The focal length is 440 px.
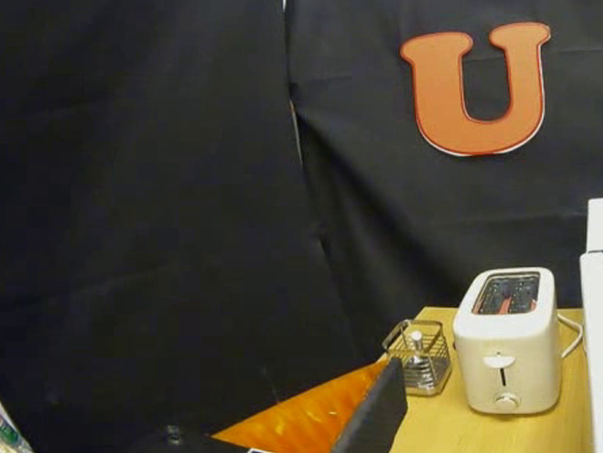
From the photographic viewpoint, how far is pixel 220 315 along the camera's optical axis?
33.03 inches

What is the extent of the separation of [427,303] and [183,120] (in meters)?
0.656

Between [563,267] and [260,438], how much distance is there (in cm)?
80.7

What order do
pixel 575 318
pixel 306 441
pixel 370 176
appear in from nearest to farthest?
1. pixel 306 441
2. pixel 575 318
3. pixel 370 176

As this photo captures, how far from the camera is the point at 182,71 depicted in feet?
2.516

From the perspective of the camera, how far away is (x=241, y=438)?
10.9 centimetres

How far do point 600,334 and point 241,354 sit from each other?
2.412ft

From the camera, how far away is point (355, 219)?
91.5cm

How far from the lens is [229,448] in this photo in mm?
97

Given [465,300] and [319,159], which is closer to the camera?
[465,300]

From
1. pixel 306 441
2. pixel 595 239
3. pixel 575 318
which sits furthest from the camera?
pixel 575 318

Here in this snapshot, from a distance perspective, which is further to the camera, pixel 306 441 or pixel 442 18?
pixel 442 18

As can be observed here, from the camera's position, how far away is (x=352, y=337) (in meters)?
1.006

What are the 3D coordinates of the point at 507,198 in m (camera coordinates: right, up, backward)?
(0.389, 0.058, -0.750)

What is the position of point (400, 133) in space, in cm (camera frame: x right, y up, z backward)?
(19.0, 20.7, -82.0)

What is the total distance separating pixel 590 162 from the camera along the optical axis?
653 millimetres

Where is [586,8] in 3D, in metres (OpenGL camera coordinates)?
(0.488, 0.474, -0.581)

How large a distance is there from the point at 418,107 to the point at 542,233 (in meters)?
0.376

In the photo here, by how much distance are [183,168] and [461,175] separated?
53.5cm

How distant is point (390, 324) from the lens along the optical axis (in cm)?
95.5

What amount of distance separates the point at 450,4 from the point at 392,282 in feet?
2.190

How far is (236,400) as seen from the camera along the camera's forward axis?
851mm
